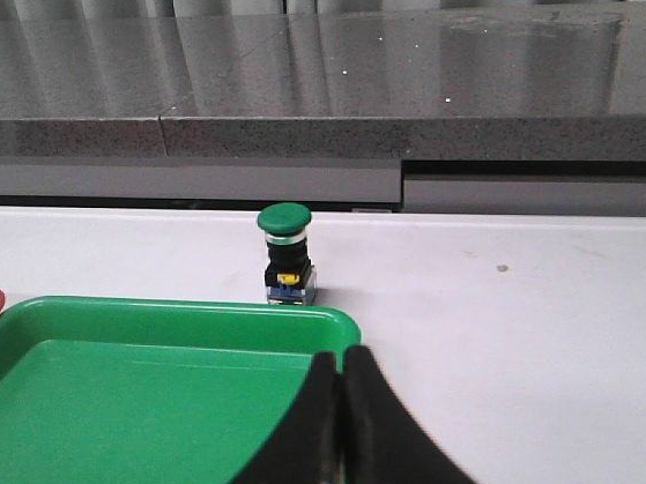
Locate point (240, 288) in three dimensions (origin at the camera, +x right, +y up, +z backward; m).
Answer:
(-0.066, -0.037, -0.458)

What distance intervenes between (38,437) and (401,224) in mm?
331

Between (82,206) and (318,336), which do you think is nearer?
(318,336)

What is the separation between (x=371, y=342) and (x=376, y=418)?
30.8 cm

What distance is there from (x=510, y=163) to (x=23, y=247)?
1.498 ft

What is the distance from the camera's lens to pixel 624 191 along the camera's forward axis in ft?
1.662

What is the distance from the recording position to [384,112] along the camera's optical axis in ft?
1.675

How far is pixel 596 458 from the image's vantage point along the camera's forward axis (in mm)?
298

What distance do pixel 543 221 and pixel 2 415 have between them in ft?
1.456

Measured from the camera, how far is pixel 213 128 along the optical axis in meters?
0.528

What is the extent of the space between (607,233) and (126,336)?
39.9cm

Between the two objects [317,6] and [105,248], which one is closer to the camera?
[105,248]

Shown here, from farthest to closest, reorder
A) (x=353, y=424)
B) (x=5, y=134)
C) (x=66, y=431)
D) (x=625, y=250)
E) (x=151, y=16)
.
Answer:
(x=151, y=16)
(x=5, y=134)
(x=625, y=250)
(x=66, y=431)
(x=353, y=424)

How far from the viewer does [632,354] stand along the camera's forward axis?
363mm

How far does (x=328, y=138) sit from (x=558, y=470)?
1.070ft

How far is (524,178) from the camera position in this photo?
0.517 meters

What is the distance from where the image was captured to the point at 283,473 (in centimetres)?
7.2

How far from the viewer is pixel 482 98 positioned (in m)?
0.527

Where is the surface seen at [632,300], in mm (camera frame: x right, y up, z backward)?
(224, -43, -410)

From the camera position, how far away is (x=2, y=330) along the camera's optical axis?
38.8 centimetres

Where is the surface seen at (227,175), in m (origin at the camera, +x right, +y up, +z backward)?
(-0.095, 0.066, -0.566)

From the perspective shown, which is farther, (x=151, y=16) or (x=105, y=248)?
(x=151, y=16)

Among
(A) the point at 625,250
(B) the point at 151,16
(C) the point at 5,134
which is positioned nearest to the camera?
(A) the point at 625,250
